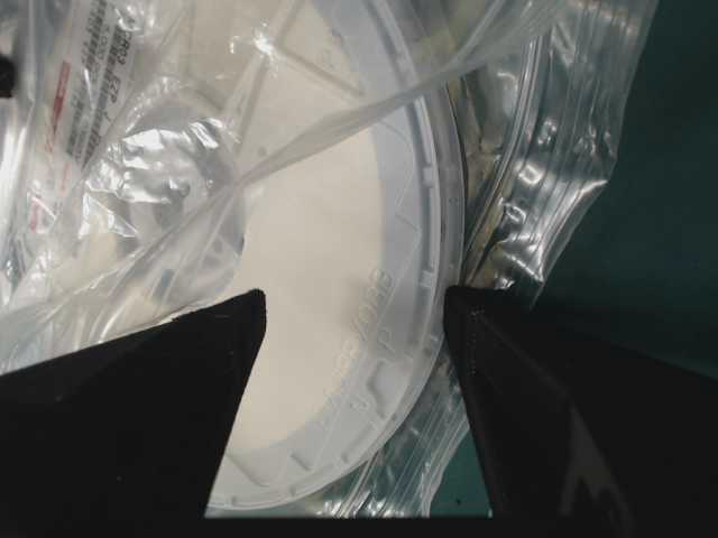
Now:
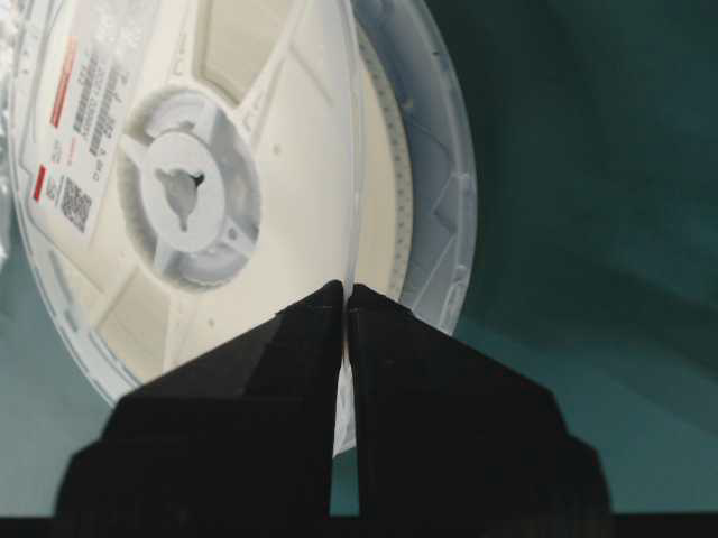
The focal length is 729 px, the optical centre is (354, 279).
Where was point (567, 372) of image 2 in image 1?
out of view
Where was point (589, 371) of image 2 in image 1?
out of view
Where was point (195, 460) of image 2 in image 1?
on the gripper
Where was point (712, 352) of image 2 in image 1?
out of view
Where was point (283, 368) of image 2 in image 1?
on the gripper
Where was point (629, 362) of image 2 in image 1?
out of view
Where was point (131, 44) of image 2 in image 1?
out of view
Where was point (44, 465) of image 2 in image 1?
out of view
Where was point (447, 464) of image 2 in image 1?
on the gripper
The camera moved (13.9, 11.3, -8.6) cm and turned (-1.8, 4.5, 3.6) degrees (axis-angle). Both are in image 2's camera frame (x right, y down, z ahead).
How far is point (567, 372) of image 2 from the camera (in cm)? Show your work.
In image 1: out of view, so can't triangulate
Depth ≈ 17.3 cm
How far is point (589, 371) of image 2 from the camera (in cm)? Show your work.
In image 1: out of view, so can't triangulate
Depth ≈ 17.0 cm
